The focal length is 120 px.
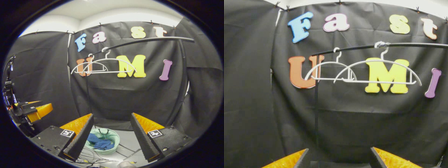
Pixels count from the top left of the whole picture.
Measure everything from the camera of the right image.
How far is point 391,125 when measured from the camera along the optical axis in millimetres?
844

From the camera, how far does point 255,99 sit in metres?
0.791

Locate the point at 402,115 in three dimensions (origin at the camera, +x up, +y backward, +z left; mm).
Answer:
(-271, -833, -523)

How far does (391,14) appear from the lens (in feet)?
2.732

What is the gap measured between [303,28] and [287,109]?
0.811m

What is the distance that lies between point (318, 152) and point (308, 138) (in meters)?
0.189

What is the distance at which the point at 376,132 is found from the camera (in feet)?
2.829

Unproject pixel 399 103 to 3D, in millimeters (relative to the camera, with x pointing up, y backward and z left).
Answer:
(-157, -833, -489)

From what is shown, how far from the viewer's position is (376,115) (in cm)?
85.7

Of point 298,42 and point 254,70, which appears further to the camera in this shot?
point 298,42

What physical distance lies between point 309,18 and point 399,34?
0.775 metres

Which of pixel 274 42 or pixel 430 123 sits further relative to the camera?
pixel 274 42

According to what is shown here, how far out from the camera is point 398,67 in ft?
2.765

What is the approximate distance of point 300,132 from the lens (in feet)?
3.227

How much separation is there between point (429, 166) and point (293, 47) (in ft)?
6.202

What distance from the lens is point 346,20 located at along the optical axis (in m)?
0.893
